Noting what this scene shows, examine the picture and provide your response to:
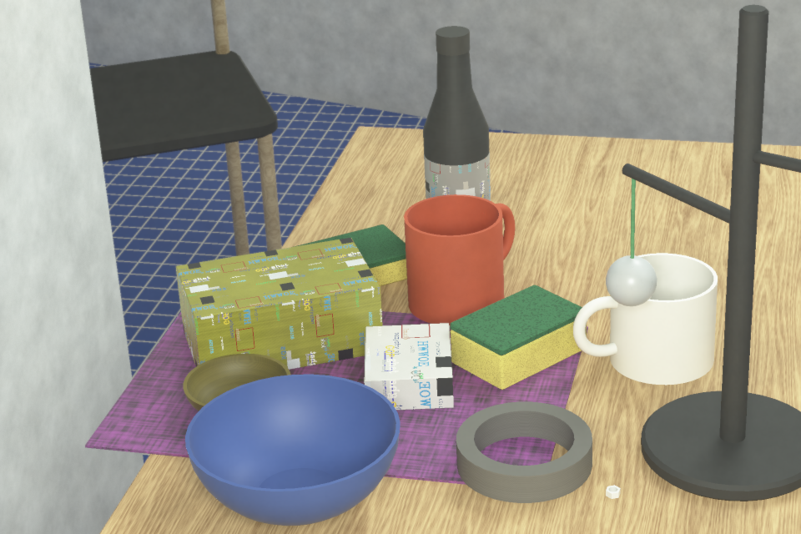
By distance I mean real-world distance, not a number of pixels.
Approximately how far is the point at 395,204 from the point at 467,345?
351 millimetres

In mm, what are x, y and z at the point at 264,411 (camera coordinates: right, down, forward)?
(-106, 112, 1316)

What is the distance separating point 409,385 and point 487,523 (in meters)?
0.167

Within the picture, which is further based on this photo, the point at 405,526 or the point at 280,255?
the point at 280,255

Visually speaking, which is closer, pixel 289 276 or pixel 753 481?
pixel 753 481

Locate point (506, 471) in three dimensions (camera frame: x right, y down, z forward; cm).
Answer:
(7.8, 15.0, 124.9)

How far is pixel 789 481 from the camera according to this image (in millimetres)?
1245

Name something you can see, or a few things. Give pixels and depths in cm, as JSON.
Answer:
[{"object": "sponge", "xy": [515, 336], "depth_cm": 139.5}, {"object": "ball", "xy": [631, 280], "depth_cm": 130.9}]

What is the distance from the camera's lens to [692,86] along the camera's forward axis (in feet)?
12.630

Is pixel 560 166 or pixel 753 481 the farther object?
pixel 560 166

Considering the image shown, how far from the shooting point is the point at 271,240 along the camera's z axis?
3152 mm

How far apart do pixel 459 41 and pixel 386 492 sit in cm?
43.0

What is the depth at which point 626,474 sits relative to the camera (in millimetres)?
1284

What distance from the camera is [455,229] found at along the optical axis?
5.069ft

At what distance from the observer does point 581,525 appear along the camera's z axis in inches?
48.40

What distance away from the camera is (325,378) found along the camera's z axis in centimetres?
131.2

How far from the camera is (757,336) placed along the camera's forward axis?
145.9cm

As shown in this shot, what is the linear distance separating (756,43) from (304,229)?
2.135 feet
